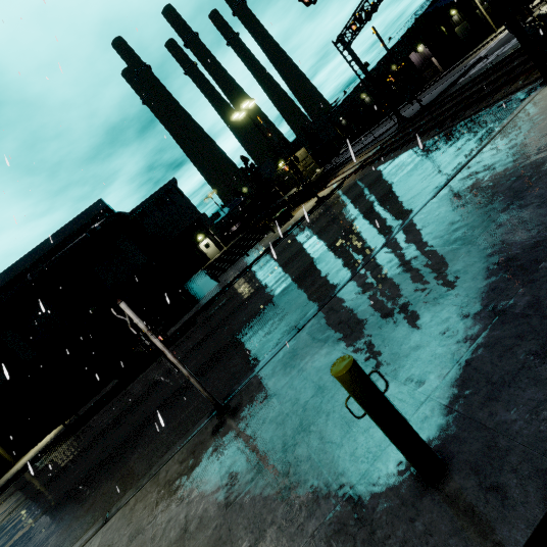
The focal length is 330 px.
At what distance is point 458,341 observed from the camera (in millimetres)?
3715

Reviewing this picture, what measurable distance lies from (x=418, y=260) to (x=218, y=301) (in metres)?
15.9

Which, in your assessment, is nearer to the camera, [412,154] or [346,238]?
[346,238]

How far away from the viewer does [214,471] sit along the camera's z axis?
4.97 meters

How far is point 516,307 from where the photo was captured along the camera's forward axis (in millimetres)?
3530

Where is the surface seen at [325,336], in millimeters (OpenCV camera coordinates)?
(921, 1118, 6023)

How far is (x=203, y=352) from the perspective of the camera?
12.5 m

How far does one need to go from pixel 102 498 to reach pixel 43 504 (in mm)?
5255

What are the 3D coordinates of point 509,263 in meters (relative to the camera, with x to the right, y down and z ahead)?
(2.91, -0.13, 4.15)

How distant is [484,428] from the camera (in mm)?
2786

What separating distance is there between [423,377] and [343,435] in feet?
3.57

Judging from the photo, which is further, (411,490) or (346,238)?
(346,238)

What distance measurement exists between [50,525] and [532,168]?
13808mm

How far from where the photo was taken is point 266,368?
21.8ft

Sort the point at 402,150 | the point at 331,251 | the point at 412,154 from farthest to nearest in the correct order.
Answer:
1. the point at 402,150
2. the point at 412,154
3. the point at 331,251

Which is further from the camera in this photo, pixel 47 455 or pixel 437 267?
pixel 47 455

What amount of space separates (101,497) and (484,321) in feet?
29.9

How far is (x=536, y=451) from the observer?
2.42m

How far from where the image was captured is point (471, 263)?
4.69 meters

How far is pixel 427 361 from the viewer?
380 centimetres

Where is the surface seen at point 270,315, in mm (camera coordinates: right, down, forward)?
(-97, 1298, 10317)

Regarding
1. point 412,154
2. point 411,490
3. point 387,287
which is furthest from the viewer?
point 412,154

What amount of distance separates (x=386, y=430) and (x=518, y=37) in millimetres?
4072
